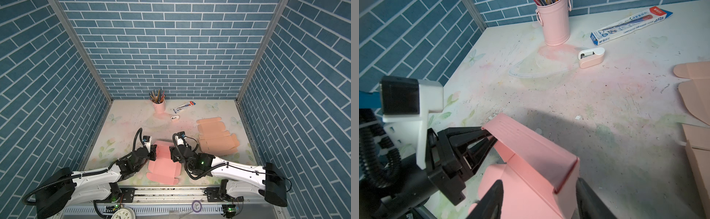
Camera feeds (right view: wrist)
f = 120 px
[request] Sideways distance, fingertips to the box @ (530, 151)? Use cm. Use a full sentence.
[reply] Measured left/right from the fingertips, the box @ (530, 151) sits 0.7 centimeters left.
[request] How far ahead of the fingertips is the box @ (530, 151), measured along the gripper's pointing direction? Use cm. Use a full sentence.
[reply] Along the tool axis, the box @ (530, 151) sits beyond the tool tip by 4.8 centimeters.
